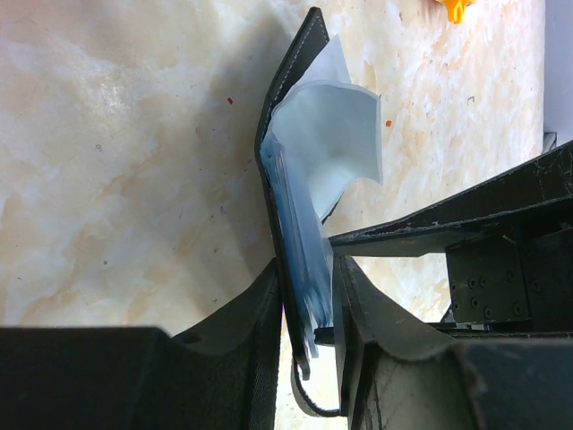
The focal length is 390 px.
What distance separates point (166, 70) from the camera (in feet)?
0.523

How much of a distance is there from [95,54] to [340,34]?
141 millimetres

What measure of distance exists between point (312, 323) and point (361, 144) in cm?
9.7

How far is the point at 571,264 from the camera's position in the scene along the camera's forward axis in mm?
139

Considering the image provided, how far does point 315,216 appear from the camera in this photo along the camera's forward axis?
0.138m

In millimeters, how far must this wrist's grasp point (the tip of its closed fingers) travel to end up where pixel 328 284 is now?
16

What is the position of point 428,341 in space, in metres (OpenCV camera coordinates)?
(0.028, 0.025, 0.074)

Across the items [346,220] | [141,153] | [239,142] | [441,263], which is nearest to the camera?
[141,153]

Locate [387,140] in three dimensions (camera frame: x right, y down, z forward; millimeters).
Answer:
(74, -55, 279)

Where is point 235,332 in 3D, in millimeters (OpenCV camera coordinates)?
(-10, 24, 80)

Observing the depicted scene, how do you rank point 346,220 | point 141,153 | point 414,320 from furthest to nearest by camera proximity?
point 346,220 → point 141,153 → point 414,320

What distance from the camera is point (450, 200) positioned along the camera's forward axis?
0.528ft

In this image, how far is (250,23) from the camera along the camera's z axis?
0.183 metres

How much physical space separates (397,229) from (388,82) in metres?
0.143

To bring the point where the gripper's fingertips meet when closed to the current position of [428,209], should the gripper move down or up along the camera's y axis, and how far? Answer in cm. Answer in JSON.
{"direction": "up", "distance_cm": 2.2}

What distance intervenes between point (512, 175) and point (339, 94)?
0.261ft

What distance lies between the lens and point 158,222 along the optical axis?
0.550 ft

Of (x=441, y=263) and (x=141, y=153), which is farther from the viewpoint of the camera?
(x=441, y=263)

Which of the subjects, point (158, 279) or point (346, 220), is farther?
point (346, 220)

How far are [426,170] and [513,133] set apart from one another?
0.244 meters

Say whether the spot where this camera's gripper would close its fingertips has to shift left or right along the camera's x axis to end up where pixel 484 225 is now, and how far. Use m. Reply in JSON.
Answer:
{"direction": "right", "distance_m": 0.073}

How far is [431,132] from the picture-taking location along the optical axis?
1.071 feet

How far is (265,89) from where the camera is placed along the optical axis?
0.195 metres

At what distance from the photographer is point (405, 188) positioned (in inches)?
12.14

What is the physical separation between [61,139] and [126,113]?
0.082ft

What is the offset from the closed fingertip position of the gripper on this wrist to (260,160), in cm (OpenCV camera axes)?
(-2.0, -4.0, 0.3)

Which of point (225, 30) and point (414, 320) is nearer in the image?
point (414, 320)
